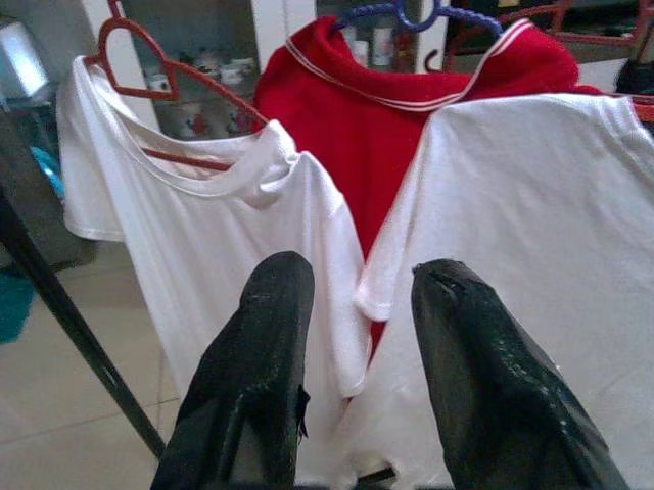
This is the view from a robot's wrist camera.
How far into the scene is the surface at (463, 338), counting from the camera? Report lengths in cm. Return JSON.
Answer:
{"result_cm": 7.0}
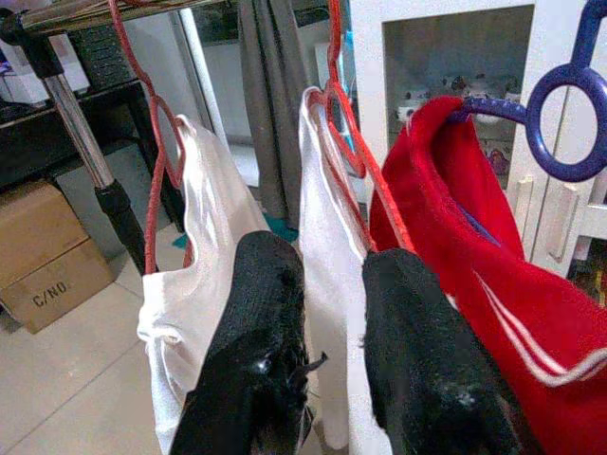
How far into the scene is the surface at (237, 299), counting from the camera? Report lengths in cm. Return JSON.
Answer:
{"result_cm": 7.1}
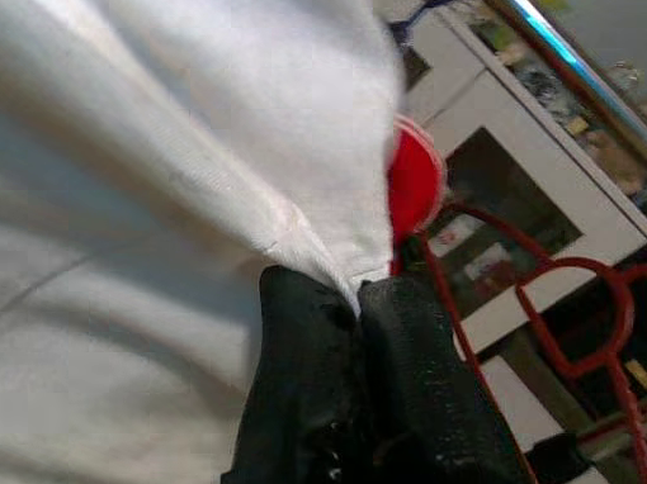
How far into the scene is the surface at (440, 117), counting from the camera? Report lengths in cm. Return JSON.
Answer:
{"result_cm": 89.2}
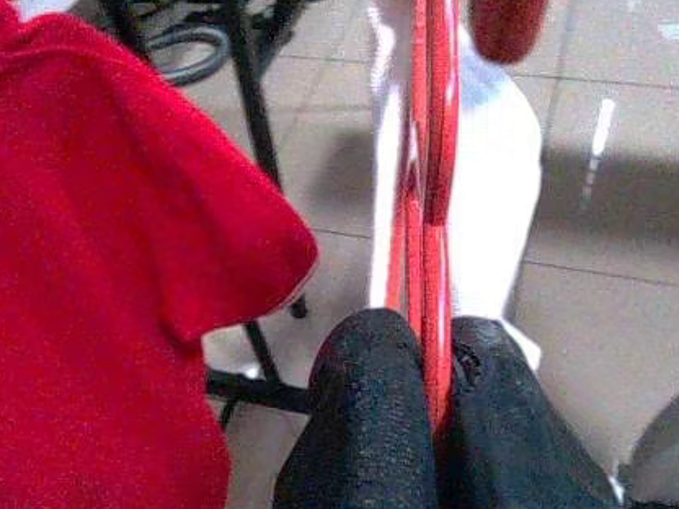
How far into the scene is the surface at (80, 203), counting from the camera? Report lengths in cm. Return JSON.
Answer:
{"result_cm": 38.2}
